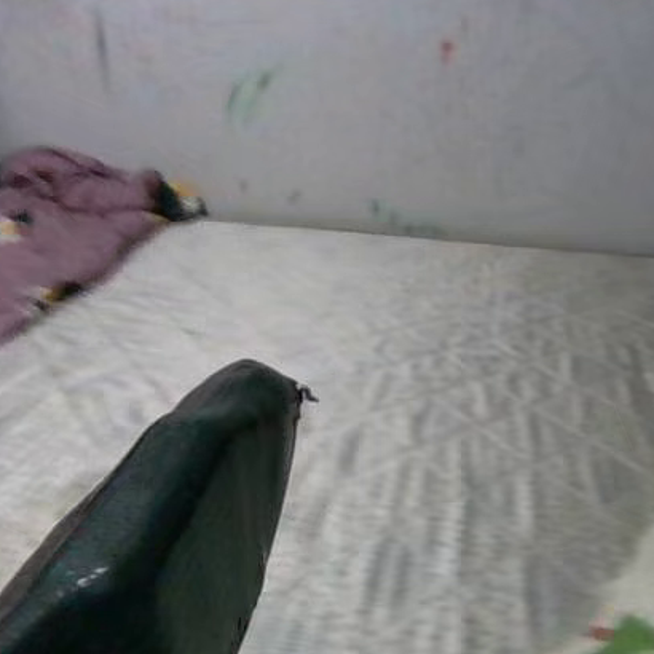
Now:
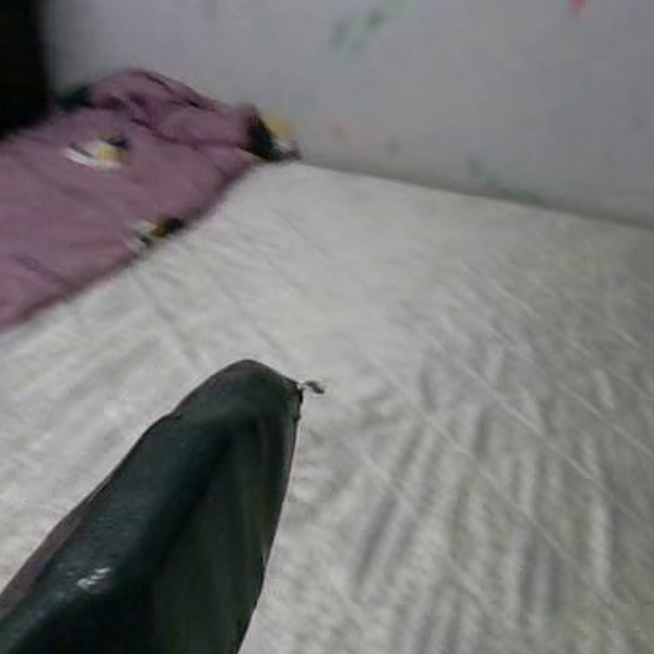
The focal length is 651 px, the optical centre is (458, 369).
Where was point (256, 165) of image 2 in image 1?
[161, 225]
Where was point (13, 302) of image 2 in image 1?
out of view
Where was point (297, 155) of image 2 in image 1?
[204, 213]
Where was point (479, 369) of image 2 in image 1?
[358, 392]
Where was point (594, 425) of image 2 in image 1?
[464, 431]
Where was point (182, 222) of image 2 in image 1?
[81, 285]
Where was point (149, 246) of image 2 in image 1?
[44, 310]
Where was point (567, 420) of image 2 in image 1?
[438, 430]
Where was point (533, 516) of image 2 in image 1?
[393, 519]
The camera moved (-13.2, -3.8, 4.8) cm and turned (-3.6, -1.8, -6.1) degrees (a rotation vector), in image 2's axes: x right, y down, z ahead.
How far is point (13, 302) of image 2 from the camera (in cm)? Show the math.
Same point in image 1: out of view, so can't triangulate
Depth ~ 80.7 cm
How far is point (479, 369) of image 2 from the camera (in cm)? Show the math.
Same point in image 1: (358, 392)
Lens distortion: small
With the camera's turn undone = (358, 392) rotated by (3.6, 1.8, 6.1) degrees = (379, 342)
Parallax in x = 379 - 479 = -100 px
Pixels from centre = 379 - 458 = -79 px
Depth = (focal length * move right - pixels from centre * move ahead) / parallax = (651 * (-13.2) - (-79) * 4.8) / (-100) = (-8593.2 - (-379.2)) / (-100) = -8214 / (-100) = 82.1 cm
